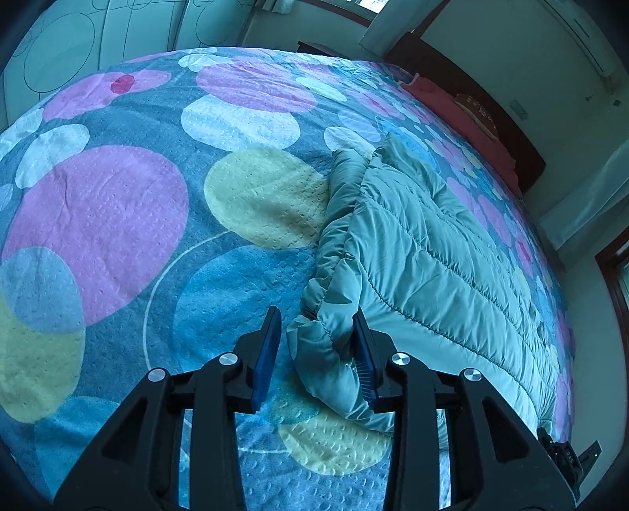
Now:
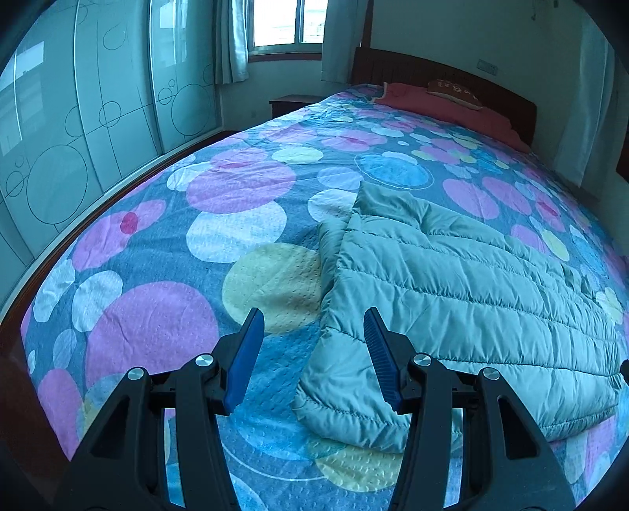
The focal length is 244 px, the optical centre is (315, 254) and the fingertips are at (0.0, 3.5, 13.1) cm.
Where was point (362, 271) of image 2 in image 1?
[387, 209]
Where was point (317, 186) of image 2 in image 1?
[336, 121]
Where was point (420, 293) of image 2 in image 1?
[433, 257]
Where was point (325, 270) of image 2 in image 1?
[338, 195]
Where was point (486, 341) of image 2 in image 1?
[480, 331]
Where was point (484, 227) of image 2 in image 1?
[484, 230]
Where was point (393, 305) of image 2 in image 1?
[406, 260]
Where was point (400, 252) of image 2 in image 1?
[421, 209]
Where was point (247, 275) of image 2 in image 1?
[242, 170]
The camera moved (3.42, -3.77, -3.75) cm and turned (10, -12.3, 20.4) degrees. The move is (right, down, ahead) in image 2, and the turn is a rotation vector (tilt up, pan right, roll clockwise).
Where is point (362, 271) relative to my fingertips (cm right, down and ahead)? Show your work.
In image 1: (387, 209)
Lens distortion: small
Without the rotation = (387, 209) rotated by (-10, 12.3, -20.4) degrees = (430, 216)
Shift in x = 430 − 362 = 68 px
Pixels from centre = 430 − 315 = 115 px
Depth = (focal length × move right − pixels from centre × move ahead) / shift = (244 × 3.42 − 115 × (-3.75)) / 68 = (834.48 − (-431.25)) / 68 = 1265.73 / 68 = 18.6 cm
Right of the camera = (x − centre x) × depth / focal length = (362 − 315) × 18.6 / 244 = 3.6 cm
Down from the camera = (y − centre y) × depth / focal length = (271 − 254) × 18.6 / 244 = 1.3 cm
From the fingertips = (right, down, depth) − fingertips = (3.6, 1.3, 18.6) − (0.0, 3.5, 13.1) = (3.6, -2.2, 5.5) cm
Would closing now pinch that exact spot? no
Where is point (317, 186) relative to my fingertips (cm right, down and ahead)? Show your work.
In image 1: (336, 121)
Lens distortion: too large to triangulate
Depth ≈ 35.3 cm
Right of the camera ≈ 0.3 cm
Down from the camera ≈ -10.0 cm
From the fingertips = (right, down, depth) − fingertips = (0.3, -10.0, 35.3) − (0.0, 3.5, 13.1) = (0.3, -13.5, 22.2) cm
Would closing now pinch that exact spot? no
